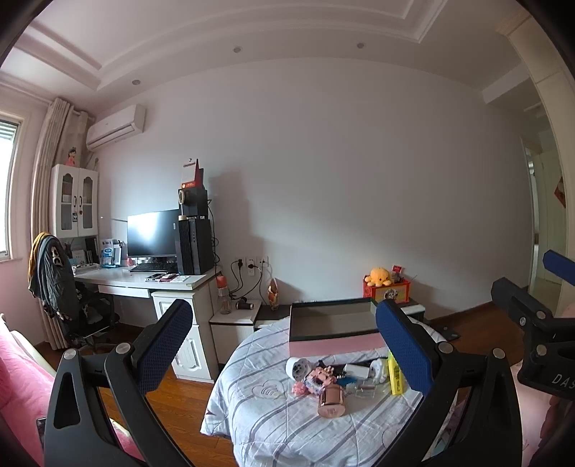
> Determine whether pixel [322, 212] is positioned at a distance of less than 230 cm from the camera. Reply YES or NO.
YES.
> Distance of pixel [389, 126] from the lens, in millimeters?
1578 mm.
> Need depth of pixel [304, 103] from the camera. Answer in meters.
1.611 m.
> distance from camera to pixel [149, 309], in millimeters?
1772 mm.
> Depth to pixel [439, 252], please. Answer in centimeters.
158.9 cm.
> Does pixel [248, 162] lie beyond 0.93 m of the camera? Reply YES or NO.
YES.
